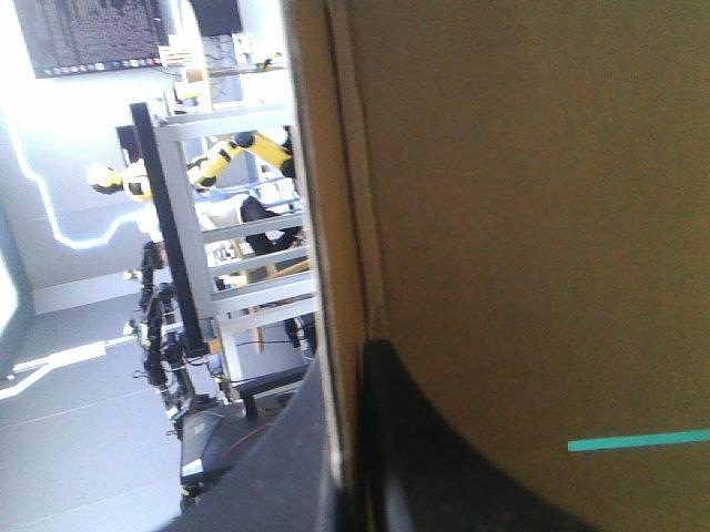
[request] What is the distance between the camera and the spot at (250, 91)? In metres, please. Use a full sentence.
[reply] Measured from the camera, the spot at (250, 91) is 5.16 m away.
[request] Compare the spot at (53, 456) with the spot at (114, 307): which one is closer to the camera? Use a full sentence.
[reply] The spot at (53, 456) and the spot at (114, 307) differ in depth, and the closer of them is the spot at (53, 456).
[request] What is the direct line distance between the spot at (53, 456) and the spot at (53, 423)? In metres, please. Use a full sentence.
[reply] The segment joining the spot at (53, 456) and the spot at (53, 423) has a length of 0.36 m.
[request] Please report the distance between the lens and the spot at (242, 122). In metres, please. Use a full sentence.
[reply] The camera depth at the spot at (242, 122) is 2.08 m.
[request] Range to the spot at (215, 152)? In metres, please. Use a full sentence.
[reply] Looking through the camera, the spot at (215, 152) is about 3.41 m away.
